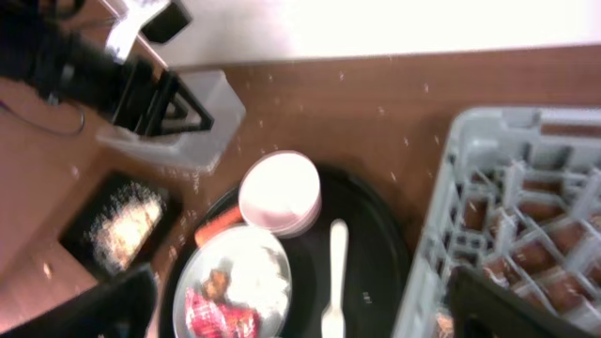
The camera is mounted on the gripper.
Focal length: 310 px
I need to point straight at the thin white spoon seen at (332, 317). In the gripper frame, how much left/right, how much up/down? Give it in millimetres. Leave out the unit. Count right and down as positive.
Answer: [+38, +222]
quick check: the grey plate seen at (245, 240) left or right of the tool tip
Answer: left
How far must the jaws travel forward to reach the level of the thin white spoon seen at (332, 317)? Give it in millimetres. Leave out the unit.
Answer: 169
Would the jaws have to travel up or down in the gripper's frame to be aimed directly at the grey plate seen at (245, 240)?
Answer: down
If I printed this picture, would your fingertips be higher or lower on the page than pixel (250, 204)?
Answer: lower
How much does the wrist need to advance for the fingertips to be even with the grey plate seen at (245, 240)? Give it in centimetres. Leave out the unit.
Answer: 29.8
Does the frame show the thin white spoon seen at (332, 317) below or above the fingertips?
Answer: below
